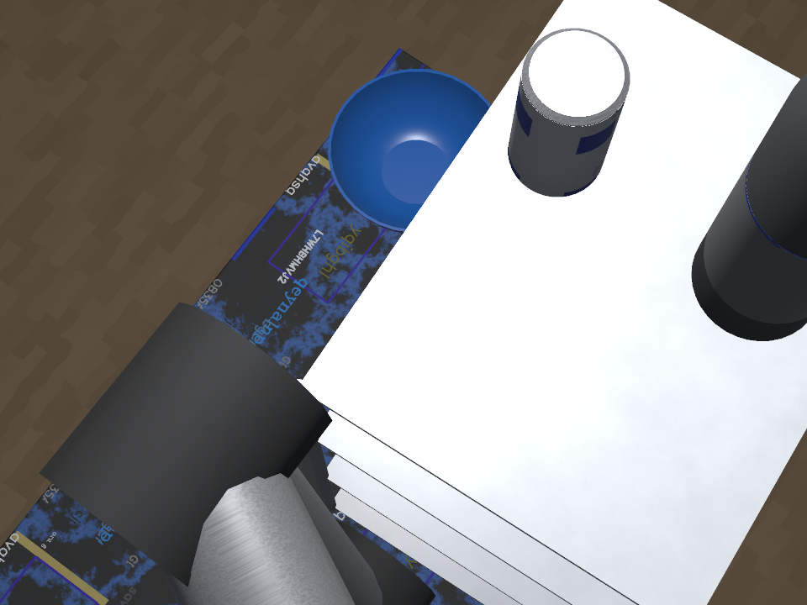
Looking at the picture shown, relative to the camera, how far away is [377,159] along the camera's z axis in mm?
1455

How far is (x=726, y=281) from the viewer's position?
0.864 meters

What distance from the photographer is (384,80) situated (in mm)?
1426

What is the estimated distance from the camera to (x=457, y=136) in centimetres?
145.6

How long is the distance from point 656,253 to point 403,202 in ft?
1.760

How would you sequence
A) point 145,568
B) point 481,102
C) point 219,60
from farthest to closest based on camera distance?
point 219,60
point 481,102
point 145,568

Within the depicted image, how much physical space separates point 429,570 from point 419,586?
0.751 ft

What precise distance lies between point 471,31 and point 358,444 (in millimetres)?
1546

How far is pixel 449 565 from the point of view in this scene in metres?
1.327

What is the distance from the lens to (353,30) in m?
2.473

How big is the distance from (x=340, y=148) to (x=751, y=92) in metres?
0.544

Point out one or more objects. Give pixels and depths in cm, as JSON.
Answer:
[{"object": "bowl", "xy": [400, 141], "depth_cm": 146.3}]

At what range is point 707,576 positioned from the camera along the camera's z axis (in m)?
0.872

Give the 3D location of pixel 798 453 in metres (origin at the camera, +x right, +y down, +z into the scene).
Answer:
(0.636, 0.243, 2.243)

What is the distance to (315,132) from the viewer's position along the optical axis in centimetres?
241.2

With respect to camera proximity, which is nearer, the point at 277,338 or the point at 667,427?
the point at 667,427

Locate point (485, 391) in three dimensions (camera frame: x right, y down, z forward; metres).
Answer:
(0.053, 0.058, 0.908)
